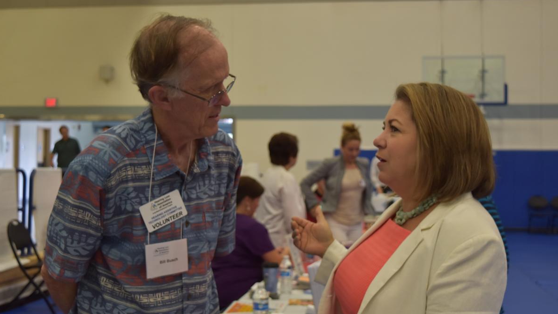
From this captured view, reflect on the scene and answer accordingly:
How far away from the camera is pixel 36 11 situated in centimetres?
1049

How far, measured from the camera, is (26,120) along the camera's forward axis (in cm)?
1059

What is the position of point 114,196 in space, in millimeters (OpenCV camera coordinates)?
(-421, 100, 1252)

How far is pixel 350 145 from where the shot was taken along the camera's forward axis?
15.0 ft

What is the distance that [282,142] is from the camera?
4.28 m

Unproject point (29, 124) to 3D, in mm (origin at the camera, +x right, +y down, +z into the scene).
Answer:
(-7085, -927, 13936)

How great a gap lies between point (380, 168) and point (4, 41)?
1135cm

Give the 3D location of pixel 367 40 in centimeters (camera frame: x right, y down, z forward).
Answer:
(180, -236, 993)

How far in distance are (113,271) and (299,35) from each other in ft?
30.2

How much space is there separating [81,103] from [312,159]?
16.4 feet

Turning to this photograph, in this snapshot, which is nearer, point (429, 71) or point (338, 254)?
point (338, 254)

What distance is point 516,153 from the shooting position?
9.82 meters

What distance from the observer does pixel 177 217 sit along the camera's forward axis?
1.34 meters

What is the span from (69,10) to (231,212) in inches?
407

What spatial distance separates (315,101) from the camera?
9.94 m

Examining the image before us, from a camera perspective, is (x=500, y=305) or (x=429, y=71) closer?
(x=500, y=305)

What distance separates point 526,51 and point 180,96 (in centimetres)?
1020

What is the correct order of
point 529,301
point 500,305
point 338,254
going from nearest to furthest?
point 500,305 → point 338,254 → point 529,301

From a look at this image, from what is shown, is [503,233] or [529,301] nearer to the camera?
[503,233]

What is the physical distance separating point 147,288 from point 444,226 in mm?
783

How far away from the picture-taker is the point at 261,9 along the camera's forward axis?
10085mm

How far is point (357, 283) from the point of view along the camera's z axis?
4.56 ft

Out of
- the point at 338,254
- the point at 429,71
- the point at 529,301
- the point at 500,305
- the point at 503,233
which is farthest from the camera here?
the point at 429,71
